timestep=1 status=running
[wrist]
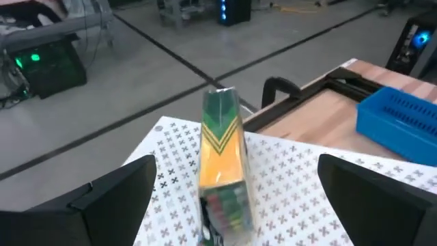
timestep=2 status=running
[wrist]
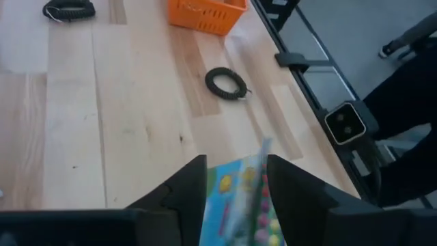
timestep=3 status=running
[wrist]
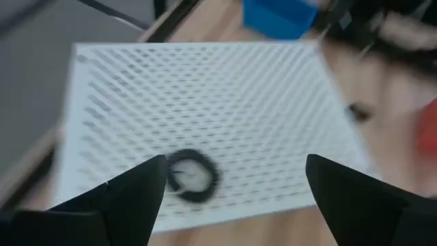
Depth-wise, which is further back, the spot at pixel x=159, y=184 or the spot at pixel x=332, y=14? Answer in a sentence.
The spot at pixel x=332, y=14 is the farther one.
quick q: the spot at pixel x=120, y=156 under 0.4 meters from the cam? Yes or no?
yes
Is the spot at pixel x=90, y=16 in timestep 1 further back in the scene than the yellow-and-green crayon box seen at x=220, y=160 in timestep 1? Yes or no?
yes
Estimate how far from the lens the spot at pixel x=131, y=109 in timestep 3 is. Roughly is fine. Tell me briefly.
0.2 meters, roughly.
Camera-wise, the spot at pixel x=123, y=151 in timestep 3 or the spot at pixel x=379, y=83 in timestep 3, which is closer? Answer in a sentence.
I'd say the spot at pixel x=123, y=151 in timestep 3.
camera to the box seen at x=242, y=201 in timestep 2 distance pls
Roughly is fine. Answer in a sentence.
The box seen at x=242, y=201 in timestep 2 sits about 0.1 meters away.
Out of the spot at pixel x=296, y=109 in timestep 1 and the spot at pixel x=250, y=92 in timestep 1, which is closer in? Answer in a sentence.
The spot at pixel x=296, y=109 in timestep 1 is closer.
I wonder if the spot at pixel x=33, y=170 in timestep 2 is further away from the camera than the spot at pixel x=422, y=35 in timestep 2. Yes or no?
no
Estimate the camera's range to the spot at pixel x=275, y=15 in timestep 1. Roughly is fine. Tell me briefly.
About 3.7 meters.
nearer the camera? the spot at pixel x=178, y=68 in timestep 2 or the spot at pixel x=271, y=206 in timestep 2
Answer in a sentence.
The nearer one is the spot at pixel x=271, y=206 in timestep 2.
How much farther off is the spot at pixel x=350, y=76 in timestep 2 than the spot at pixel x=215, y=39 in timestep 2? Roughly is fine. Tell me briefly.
1.5 meters farther.
